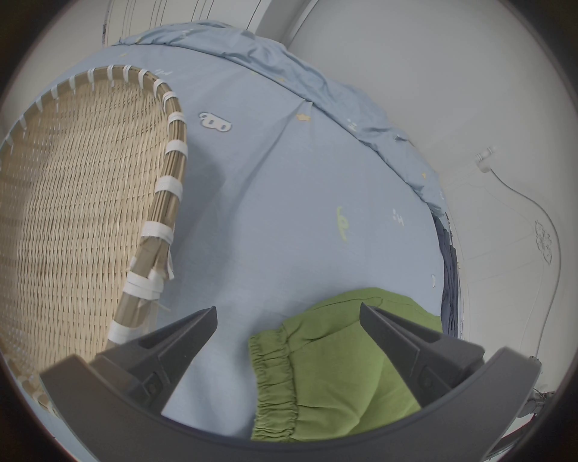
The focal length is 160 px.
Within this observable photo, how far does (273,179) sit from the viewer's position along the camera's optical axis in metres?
0.183

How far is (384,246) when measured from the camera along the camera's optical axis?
0.245m

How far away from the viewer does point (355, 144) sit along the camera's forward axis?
35.3 centimetres

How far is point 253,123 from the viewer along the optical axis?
0.205 meters

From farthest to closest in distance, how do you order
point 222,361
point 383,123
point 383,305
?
point 383,123
point 383,305
point 222,361

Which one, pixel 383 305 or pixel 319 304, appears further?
pixel 383 305

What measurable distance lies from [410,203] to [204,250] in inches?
21.46

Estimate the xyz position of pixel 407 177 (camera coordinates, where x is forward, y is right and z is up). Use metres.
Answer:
(0.452, 0.417, 0.189)

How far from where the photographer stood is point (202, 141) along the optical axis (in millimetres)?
155

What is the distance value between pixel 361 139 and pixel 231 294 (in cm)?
47.3

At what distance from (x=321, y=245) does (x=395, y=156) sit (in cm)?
46.6

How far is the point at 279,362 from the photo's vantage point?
3.61 inches

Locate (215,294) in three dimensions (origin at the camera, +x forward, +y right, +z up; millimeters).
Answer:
(113, -59, -50)

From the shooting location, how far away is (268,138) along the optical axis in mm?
205

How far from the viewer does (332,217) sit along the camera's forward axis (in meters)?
0.206

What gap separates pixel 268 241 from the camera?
152 millimetres

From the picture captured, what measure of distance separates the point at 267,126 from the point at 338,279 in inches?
9.50

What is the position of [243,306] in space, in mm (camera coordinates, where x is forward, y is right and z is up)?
(119, -38, -62)

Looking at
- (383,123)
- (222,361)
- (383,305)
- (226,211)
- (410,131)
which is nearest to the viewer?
(222,361)

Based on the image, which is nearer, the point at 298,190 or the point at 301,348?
the point at 301,348

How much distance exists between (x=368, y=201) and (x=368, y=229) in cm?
6.5

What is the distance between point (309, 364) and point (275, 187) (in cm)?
17.7

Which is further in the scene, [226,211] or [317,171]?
[317,171]
